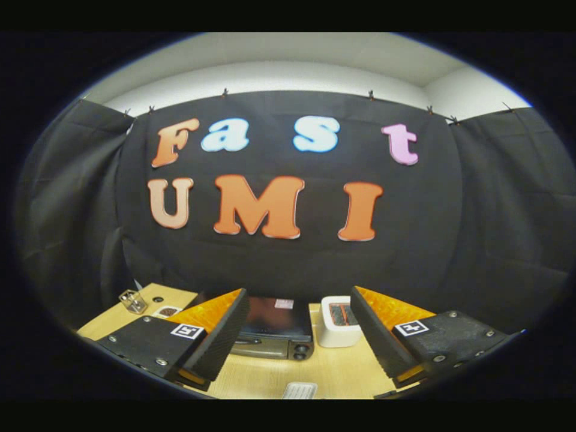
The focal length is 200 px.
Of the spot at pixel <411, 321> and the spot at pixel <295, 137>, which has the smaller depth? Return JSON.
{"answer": "spot at pixel <411, 321>"}
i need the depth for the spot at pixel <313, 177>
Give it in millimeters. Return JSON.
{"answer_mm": 727}
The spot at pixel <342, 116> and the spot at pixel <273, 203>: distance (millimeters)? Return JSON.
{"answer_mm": 512}
